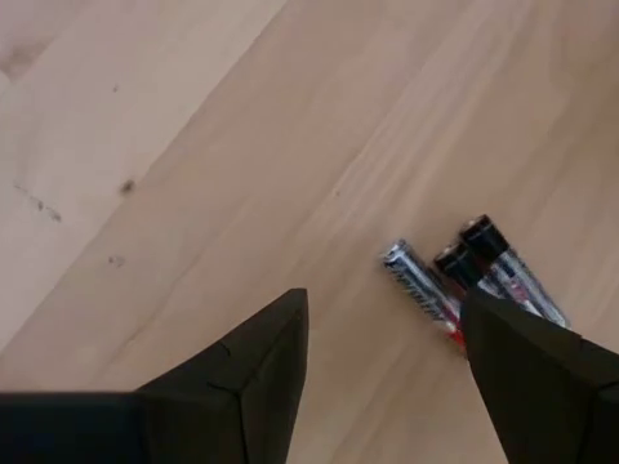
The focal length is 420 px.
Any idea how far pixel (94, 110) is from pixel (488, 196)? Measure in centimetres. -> approximately 12.2 centimetres
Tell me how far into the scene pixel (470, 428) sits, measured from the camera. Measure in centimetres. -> approximately 12.1 centimetres
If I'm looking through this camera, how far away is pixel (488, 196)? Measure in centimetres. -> approximately 12.8 centimetres
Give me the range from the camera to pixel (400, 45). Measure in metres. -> approximately 0.132 metres
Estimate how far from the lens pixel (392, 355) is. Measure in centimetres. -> approximately 12.3 centimetres
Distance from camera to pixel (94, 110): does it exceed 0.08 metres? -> yes
